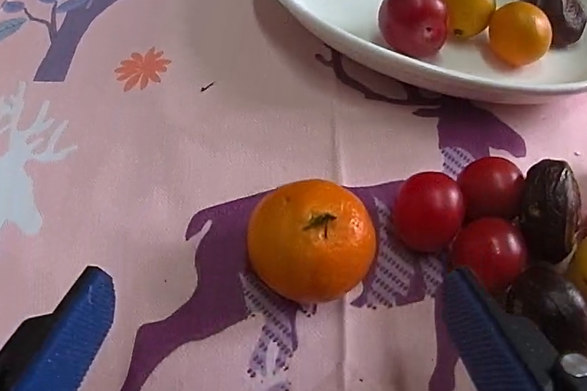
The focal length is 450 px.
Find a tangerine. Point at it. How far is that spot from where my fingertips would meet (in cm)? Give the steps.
Where the fingertips would meet: pixel (276, 270), depth ≈ 13.1 cm
Tangerine: pixel (311, 240), depth ≈ 14.1 cm
Ahead = object depth - fingertip depth = 14.1 - 13.1 = 1.0 cm
Right of the fingertips ≈ 1.1 cm
Down from the fingertips ≈ -0.7 cm
Distance = √(ahead² + right² + down²) = √(1.0² + 1.1² + (-0.7)²) = 1.6 cm
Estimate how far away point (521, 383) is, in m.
0.067
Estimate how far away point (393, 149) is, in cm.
20.5
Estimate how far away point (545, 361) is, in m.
0.069
